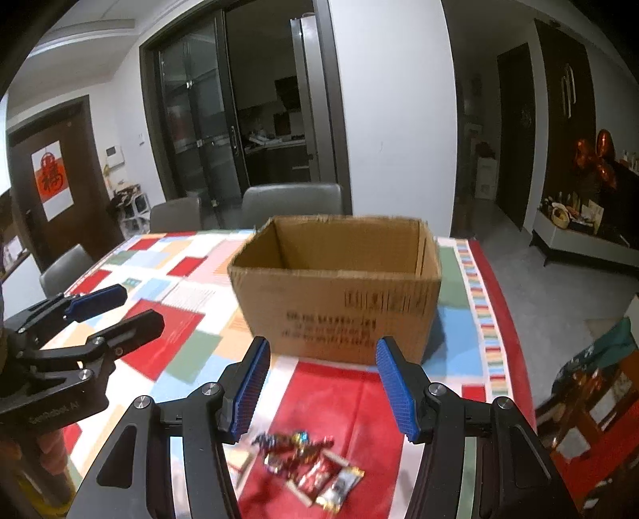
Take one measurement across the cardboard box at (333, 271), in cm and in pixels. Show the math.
Physical size ~ 20.3 cm
Edges: (332, 361), (335, 216)
Size in the image = sqrt((335 - 332)**2 + (361 - 216)**2) = 145 px
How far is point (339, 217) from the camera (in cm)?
35.2
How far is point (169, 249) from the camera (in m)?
0.729
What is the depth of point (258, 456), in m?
0.221
